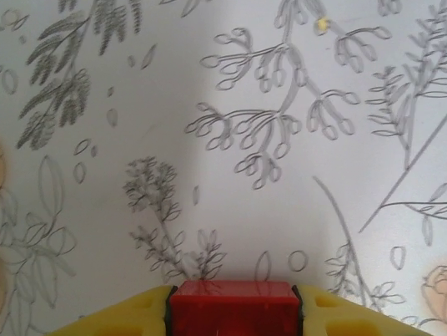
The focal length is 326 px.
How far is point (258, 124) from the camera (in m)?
0.105
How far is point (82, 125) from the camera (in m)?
0.110
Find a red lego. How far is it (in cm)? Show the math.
Pixel: (232, 330)
Edge pixels: (170, 332), (299, 332)
Size in pixels = 299 - 170 = 129 px
Physical size ≈ 2.6 cm
Distance from the camera = focal length × physical size / size in pixels = 326 × 2.6 / 129 = 6.6 cm
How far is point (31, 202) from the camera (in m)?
0.109
